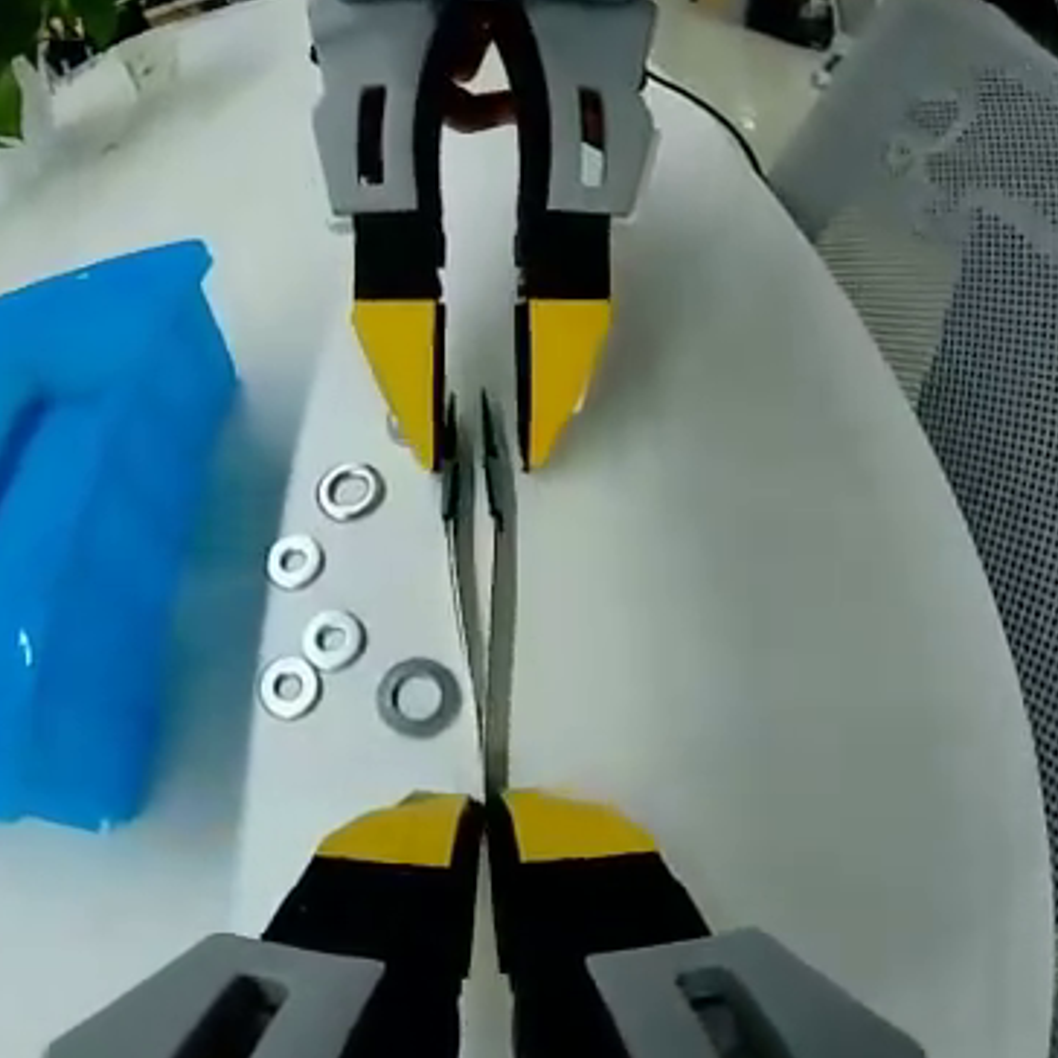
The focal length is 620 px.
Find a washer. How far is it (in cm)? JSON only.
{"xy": [405, 672], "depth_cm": 13.9}
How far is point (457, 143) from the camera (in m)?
0.303
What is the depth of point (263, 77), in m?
0.456
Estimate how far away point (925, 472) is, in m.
0.162
